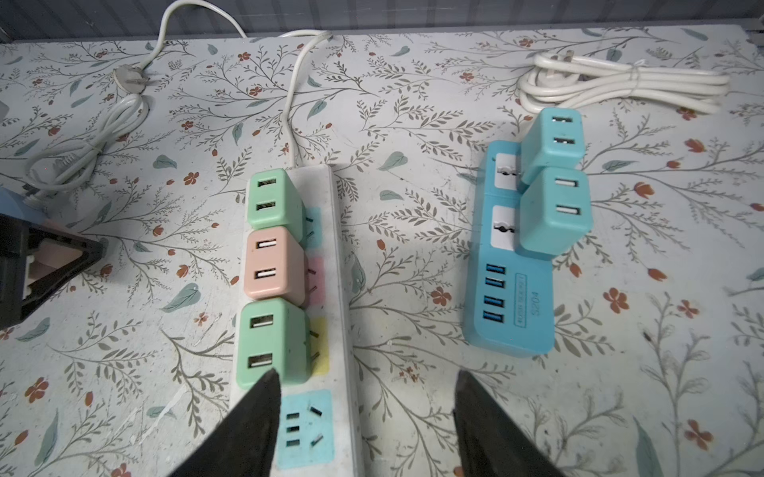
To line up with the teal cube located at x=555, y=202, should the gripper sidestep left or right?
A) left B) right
B
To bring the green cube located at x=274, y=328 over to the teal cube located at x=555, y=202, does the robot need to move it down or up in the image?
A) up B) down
A
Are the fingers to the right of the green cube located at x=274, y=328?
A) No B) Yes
B
